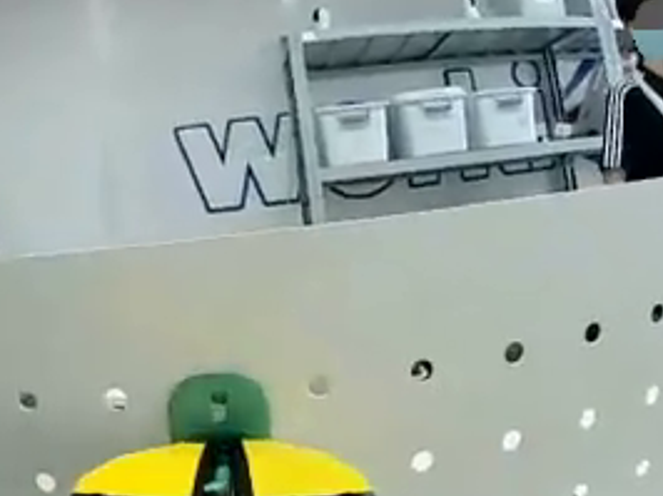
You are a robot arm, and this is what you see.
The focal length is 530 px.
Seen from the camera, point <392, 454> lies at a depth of 13 cm.
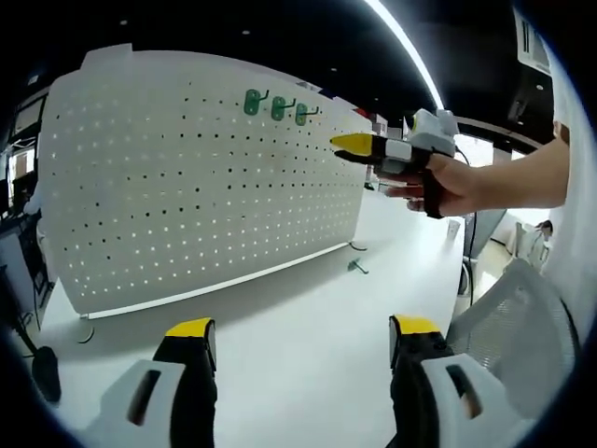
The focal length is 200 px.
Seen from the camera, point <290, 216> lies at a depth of 39 cm.
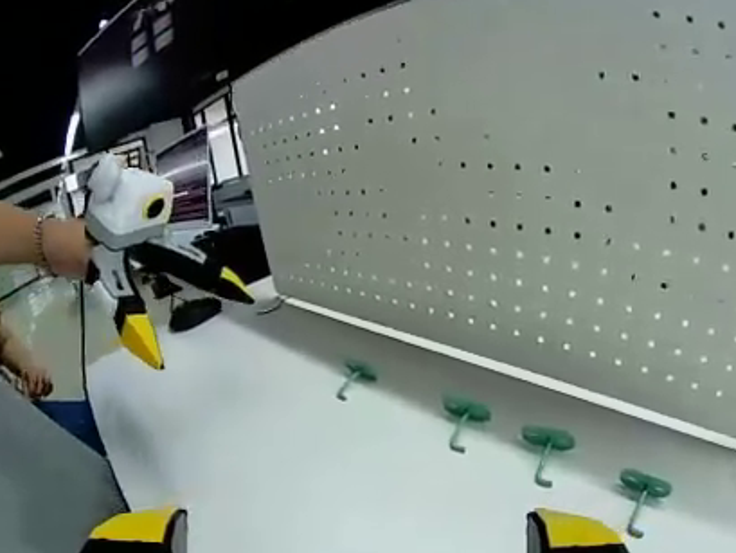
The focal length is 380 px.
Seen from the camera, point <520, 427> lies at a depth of 29 cm.
